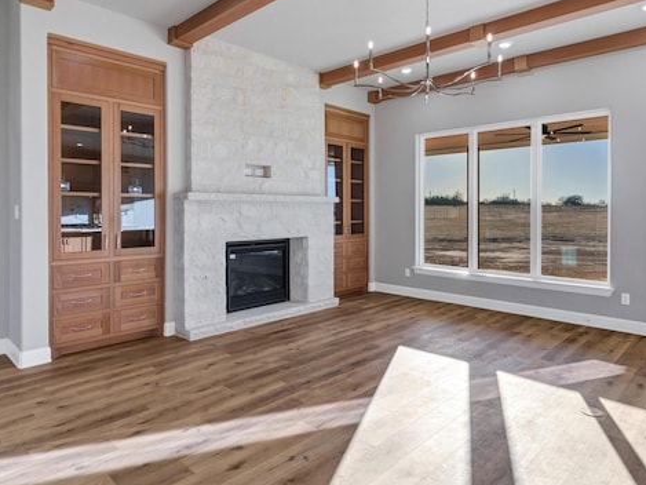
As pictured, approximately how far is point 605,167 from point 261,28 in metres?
4.12

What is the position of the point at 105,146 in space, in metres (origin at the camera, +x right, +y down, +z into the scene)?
(-2.09, -0.93, 4.38)

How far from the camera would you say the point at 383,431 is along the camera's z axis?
2.63 meters

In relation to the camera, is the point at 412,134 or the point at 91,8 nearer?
the point at 91,8

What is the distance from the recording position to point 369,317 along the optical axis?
5.39 m

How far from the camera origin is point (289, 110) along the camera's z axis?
5.61 metres

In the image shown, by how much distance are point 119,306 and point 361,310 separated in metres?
2.84

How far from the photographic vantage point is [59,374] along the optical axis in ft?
12.4

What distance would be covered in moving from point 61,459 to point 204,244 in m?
2.60

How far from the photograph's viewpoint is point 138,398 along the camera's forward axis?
10.6ft

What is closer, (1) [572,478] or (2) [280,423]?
(1) [572,478]

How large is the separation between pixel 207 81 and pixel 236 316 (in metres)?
2.67

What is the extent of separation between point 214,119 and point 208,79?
43 centimetres

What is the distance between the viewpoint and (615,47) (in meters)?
4.22

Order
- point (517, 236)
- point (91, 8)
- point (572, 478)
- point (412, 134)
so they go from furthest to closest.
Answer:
point (412, 134), point (517, 236), point (91, 8), point (572, 478)

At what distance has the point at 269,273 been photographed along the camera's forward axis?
5803mm

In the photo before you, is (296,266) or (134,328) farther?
(296,266)

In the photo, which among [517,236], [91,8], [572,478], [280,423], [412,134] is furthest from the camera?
[412,134]

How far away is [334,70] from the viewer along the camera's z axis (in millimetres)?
5770

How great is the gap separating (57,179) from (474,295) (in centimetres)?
496

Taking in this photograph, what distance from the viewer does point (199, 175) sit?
4.83m

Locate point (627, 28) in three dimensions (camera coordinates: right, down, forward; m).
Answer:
(3.11, -2.19, 4.06)

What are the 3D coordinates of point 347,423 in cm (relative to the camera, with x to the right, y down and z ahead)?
(17, 114, 276)
